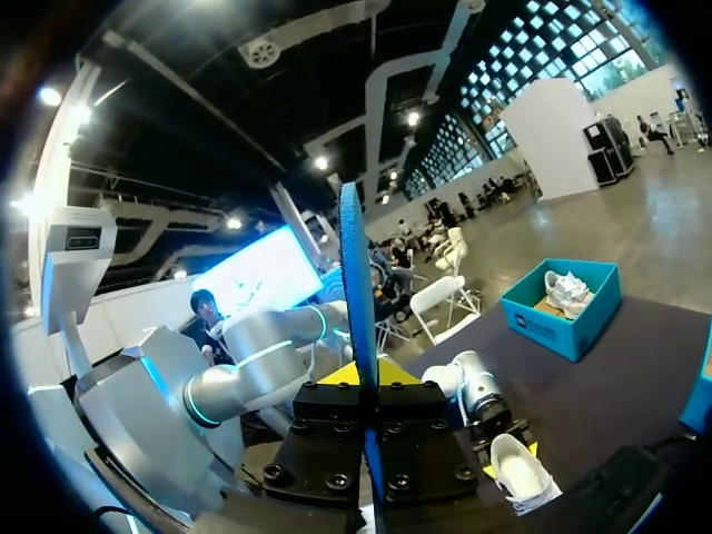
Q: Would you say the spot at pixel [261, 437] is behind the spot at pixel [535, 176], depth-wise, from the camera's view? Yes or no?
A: No
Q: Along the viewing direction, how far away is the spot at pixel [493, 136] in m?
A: 5.50 m
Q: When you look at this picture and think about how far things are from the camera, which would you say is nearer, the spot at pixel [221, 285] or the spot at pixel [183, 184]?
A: The spot at pixel [221, 285]
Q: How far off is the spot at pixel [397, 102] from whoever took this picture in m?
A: 4.94 m
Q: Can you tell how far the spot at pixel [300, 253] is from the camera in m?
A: 1.91 m
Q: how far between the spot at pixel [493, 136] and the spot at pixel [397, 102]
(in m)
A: 3.06 m
